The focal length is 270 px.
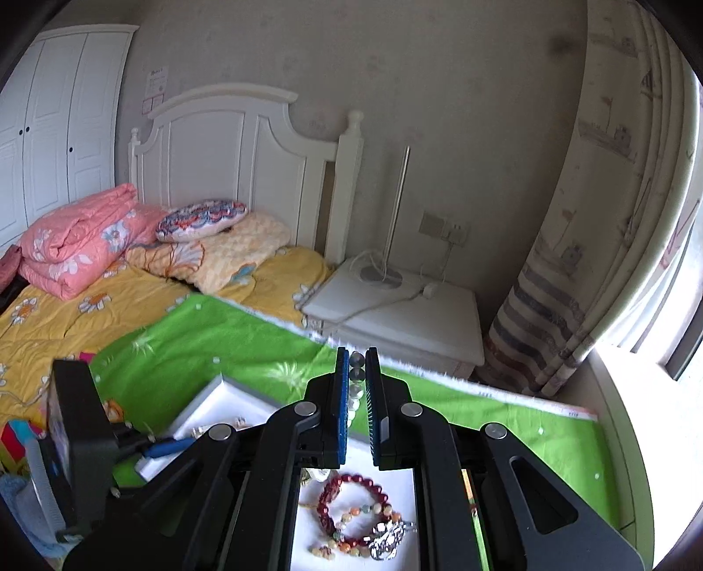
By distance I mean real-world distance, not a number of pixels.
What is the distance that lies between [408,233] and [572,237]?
1.914 feet

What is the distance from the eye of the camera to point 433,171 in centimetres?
84.3

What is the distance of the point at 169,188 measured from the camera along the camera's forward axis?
116.1 cm

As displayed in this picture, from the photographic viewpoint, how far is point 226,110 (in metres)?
0.886

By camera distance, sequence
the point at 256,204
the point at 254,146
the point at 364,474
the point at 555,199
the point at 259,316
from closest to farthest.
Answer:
the point at 364,474
the point at 259,316
the point at 555,199
the point at 254,146
the point at 256,204

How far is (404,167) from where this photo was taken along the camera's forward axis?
78.6 cm

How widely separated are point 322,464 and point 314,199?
1002mm

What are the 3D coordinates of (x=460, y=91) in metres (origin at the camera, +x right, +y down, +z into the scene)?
(0.358, -0.668, 0.677)

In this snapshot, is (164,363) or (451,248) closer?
(164,363)

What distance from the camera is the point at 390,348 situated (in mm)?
706

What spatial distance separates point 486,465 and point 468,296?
963mm

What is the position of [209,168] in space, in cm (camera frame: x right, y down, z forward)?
(-67.0, -56.4, 103.9)

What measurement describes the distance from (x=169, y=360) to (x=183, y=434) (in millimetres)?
134

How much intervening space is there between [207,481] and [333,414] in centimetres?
4.4

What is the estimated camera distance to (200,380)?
1.002 feet

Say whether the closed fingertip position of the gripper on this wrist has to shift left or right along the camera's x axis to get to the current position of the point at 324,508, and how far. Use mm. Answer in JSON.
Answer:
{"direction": "left", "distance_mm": 29}

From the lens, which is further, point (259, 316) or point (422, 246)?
point (422, 246)

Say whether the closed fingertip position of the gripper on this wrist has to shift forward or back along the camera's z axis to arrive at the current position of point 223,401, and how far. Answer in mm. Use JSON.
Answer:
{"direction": "forward", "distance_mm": 158}

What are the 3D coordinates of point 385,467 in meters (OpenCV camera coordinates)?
(0.009, 0.052, 0.066)

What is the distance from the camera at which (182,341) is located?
0.354m

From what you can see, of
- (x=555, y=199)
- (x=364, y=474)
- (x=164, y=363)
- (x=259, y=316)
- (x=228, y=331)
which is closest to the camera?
(x=364, y=474)

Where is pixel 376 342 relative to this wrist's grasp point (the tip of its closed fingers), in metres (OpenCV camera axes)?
(0.060, 0.102, 0.581)

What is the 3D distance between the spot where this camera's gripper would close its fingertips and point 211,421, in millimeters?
243

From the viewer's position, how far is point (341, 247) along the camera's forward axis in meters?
1.027

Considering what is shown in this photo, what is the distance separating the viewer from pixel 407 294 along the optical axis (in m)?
0.877

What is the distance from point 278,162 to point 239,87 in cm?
40.2

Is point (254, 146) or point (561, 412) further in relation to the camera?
point (254, 146)
